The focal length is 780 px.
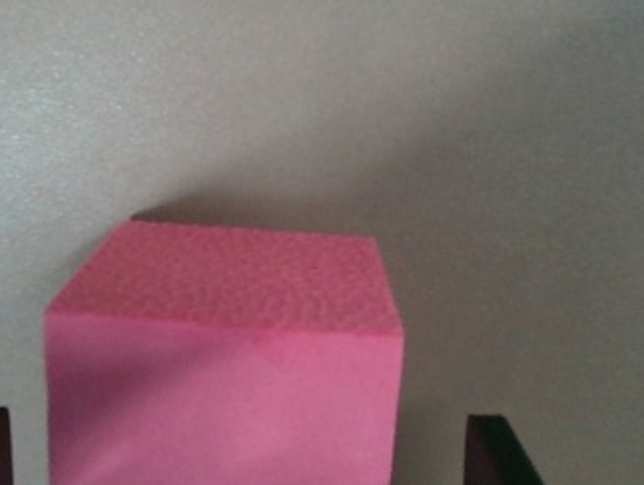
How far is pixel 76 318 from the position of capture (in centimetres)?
12.9

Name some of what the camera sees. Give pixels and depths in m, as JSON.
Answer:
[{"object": "pink block", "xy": [226, 442], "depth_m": 0.135}]

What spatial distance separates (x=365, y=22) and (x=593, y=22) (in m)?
0.05

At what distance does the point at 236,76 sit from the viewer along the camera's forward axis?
176 mm

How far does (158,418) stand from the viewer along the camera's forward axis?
0.439ft

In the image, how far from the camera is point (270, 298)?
143 mm

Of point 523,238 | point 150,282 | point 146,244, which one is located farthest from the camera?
point 523,238

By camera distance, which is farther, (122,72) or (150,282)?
(122,72)

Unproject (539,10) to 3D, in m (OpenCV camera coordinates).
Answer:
(0.049, -0.052, 0.172)

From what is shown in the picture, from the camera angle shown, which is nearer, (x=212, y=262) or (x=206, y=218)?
(x=212, y=262)

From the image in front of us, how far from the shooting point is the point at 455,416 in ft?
0.66

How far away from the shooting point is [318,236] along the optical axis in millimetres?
184

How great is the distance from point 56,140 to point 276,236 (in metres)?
0.06

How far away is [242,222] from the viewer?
0.19m

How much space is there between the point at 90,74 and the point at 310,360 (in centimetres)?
8.9

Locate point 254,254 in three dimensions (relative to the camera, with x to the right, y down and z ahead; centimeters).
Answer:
(-1.5, 0.2, 16.7)

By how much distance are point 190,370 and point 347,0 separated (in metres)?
0.09

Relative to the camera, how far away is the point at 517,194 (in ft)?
0.60
